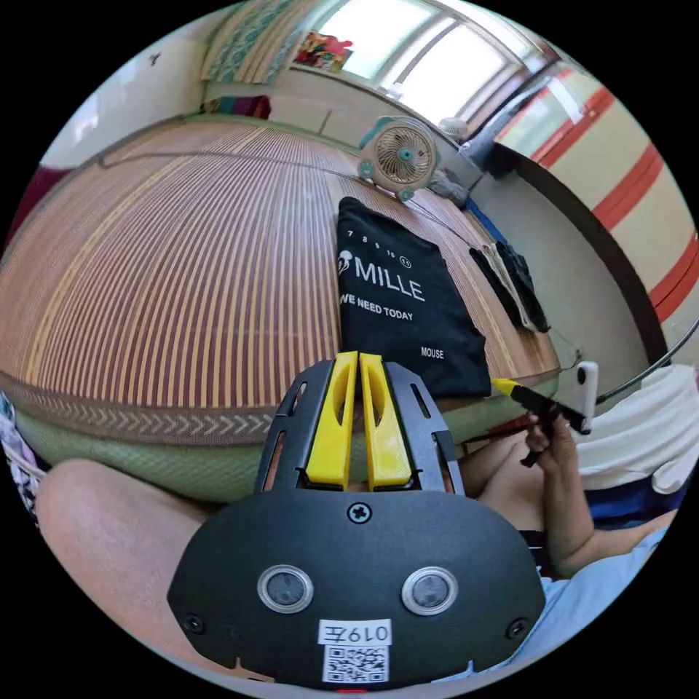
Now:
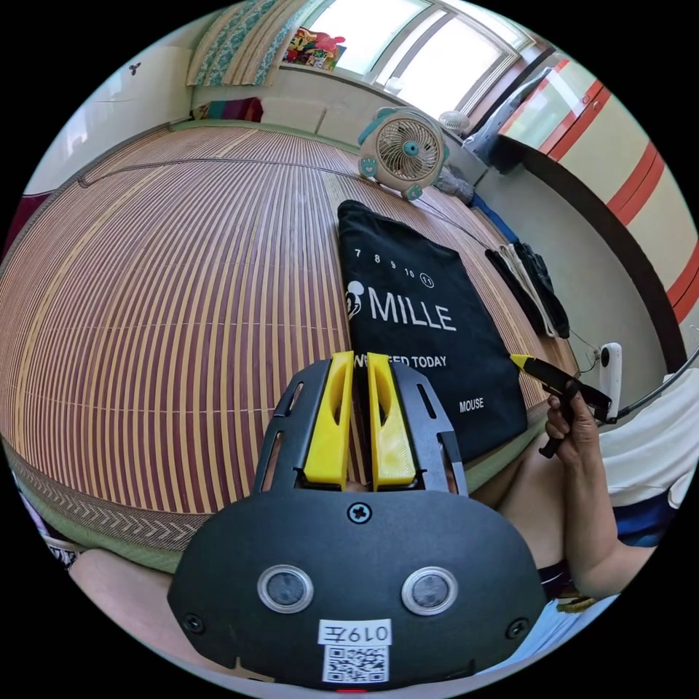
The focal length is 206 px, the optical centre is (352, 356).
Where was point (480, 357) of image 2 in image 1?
[448, 325]
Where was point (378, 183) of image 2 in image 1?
[374, 184]
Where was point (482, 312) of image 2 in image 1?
[454, 292]
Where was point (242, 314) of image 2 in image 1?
[264, 269]
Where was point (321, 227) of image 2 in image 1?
[323, 217]
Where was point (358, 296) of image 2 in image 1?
[349, 266]
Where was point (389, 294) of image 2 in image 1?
[373, 268]
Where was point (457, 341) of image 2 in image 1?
[428, 309]
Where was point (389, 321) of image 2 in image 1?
[371, 286]
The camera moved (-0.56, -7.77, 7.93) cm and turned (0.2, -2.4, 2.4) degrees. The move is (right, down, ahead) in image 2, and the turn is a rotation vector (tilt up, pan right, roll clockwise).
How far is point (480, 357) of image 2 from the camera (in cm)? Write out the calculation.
Match in image 1: (448, 325)
Lens distortion: too large to triangulate
Estimated depth ≈ 32.7 cm
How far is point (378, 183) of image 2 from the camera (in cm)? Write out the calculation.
Match in image 1: (374, 184)
Lens distortion: too large to triangulate
Estimated depth ≈ 65.1 cm
